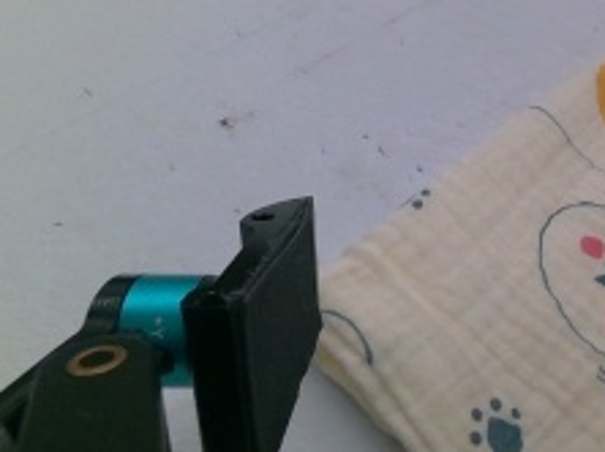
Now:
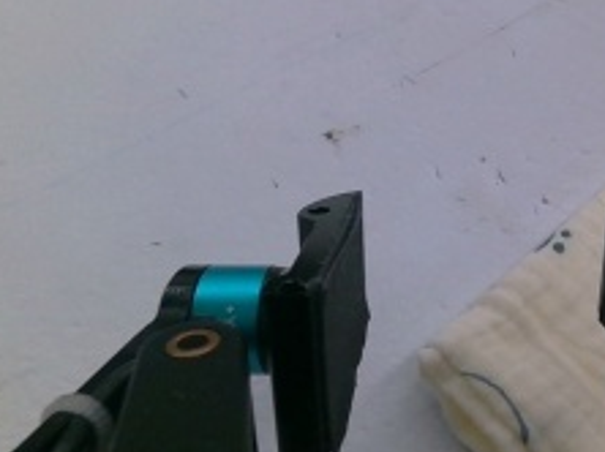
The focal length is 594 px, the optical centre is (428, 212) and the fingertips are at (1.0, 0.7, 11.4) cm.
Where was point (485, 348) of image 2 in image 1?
[341, 289]
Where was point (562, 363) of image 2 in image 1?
[412, 299]
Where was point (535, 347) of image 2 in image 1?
[388, 287]
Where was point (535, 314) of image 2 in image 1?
[392, 261]
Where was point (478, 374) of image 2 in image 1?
[332, 310]
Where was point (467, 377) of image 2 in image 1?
[324, 314]
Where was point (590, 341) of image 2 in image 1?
[439, 281]
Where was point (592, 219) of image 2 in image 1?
[452, 180]
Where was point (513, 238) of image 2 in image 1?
[387, 202]
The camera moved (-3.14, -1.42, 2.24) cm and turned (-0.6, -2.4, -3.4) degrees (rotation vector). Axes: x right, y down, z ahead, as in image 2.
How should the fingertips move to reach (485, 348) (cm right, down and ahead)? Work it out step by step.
Same point in image 1: (341, 289)
Lens distortion: small
With the camera's turn undone = (341, 289) rotated by (0.6, 2.4, 3.4) degrees = (362, 278)
Disparity in x = 362 - 485 = -123 px
Pixels from centre = 362 - 428 = -66 px
Depth = (focal length * move right - pixels from centre * move ahead) / disparity = (594 * (-3.14) - (-66) * 2.24) / (-123) = (-1865.16 - (-147.84)) / (-123) = -1717.32 / (-123) = 14.0 cm
Right of the camera = (x - centre x) * depth / focal length = (485 - 428) * 14.0 / 594 = 1.3 cm
Down from the camera = (y - centre y) * depth / focal length = (348 - 212) * 14.0 / 594 = 3.2 cm
Offset = (right, down, depth) - fingertips = (1.3, 3.2, 14.0) - (1.0, 0.7, 11.4) = (0.3, 2.5, 2.6) cm
Would closing now pinch that exact spot? no
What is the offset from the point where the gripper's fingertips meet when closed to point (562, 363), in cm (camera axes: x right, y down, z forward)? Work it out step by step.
Same point in image 1: (412, 299)
Lens distortion: small
With the camera's turn undone = (412, 299) rotated by (0.6, 2.4, 3.4) degrees = (432, 292)
Disparity in x = 432 - 562 = -130 px
Pixels from centre = 432 - 428 = 4 px
Depth = (focal length * move right - pixels from centre * move ahead) / disparity = (594 * (-3.14) - 4 * 2.24) / (-130) = (-1865.16 - 8.96) / (-130) = -1874.12 / (-130) = 14.4 cm
Right of the camera = (x - centre x) * depth / focal length = (562 - 428) * 14.4 / 594 = 3.2 cm
Down from the camera = (y - centre y) * depth / focal length = (363 - 212) * 14.4 / 594 = 3.7 cm
Offset = (right, down, depth) - fingertips = (3.2, 3.7, 14.4) - (1.0, 0.7, 11.4) = (2.2, 3.0, 3.0) cm
Would closing now pinch that exact spot? no
